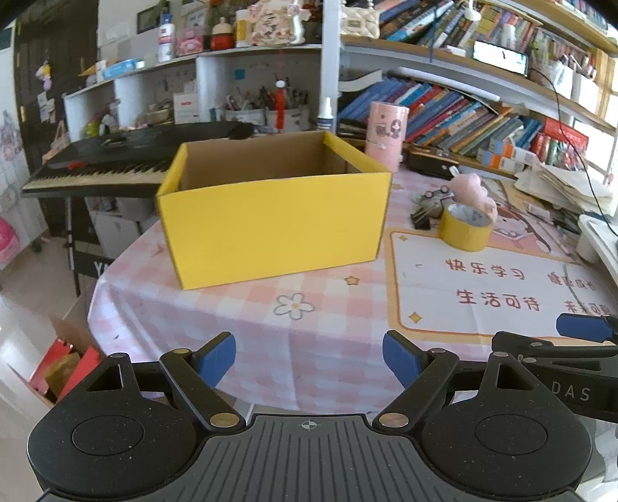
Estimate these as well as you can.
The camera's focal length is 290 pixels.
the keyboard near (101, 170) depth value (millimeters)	628
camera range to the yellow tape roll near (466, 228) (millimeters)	368
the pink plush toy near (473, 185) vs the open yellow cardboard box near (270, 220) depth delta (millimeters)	148
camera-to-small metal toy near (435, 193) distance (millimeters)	439
